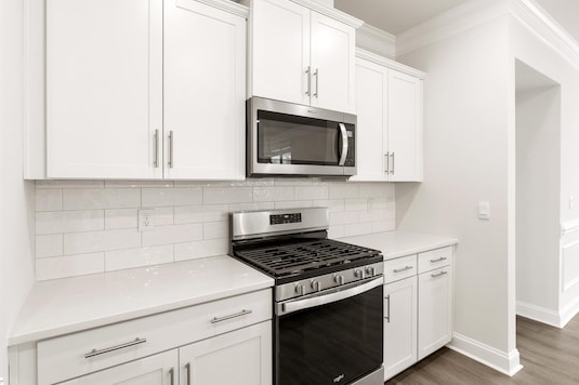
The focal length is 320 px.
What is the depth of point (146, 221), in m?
1.800
